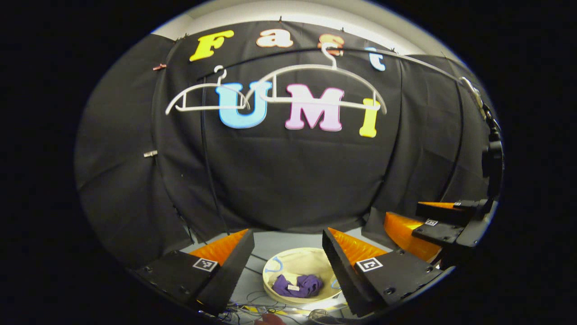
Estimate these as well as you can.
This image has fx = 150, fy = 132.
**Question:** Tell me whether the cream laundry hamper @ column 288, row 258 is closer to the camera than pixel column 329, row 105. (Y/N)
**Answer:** Y

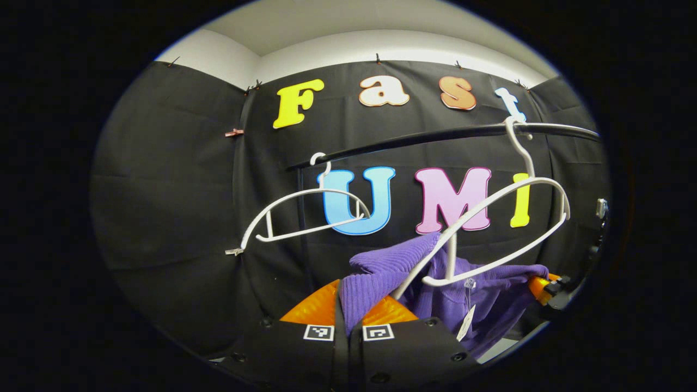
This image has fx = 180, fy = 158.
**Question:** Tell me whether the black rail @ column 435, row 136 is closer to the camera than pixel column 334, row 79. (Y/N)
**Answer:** Y

